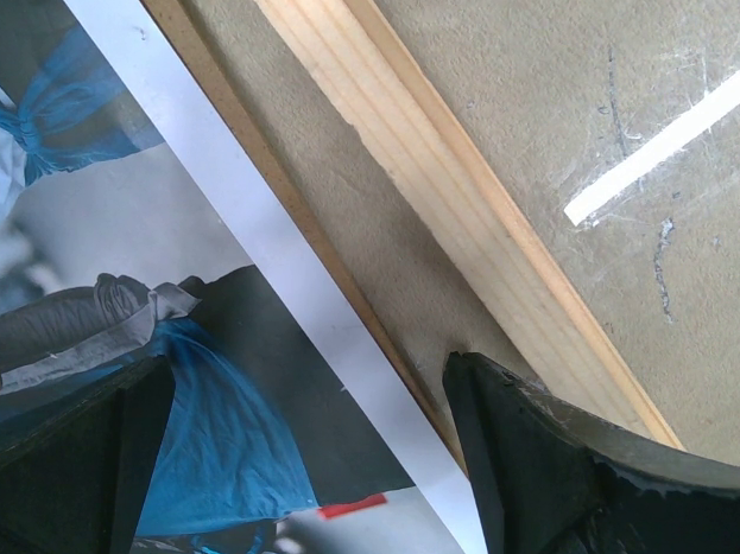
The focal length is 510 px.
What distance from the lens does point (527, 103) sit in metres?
0.126

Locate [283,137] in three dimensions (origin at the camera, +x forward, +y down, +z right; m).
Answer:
(0.131, -0.036, -0.023)

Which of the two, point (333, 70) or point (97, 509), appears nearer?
point (97, 509)

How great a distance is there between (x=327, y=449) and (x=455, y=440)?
0.132 ft

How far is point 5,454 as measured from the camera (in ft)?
0.237

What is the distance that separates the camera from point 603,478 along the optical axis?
0.072 meters

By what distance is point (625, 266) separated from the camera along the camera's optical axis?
5.51 inches

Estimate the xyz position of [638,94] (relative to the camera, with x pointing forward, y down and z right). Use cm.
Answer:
(12.5, -4.3, 6.3)

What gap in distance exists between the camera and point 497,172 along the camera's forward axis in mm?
132

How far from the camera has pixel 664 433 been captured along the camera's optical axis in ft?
0.511

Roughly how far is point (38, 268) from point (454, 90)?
4.94 inches

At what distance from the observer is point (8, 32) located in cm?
11.9

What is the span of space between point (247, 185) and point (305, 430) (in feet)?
0.254

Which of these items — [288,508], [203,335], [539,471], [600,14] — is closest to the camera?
[539,471]

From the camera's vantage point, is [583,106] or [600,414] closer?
[583,106]

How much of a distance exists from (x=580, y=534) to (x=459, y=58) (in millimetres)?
102

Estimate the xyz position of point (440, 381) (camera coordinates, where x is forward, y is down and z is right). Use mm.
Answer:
(155, 31, 21)

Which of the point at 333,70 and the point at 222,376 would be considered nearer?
the point at 333,70

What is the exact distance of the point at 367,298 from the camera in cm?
14.6

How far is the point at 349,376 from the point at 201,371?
4.5 centimetres

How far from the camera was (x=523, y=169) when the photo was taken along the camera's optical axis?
13.2 cm

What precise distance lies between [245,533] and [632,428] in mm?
131

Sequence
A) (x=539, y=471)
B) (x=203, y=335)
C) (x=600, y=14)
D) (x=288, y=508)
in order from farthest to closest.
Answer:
(x=288, y=508)
(x=203, y=335)
(x=600, y=14)
(x=539, y=471)
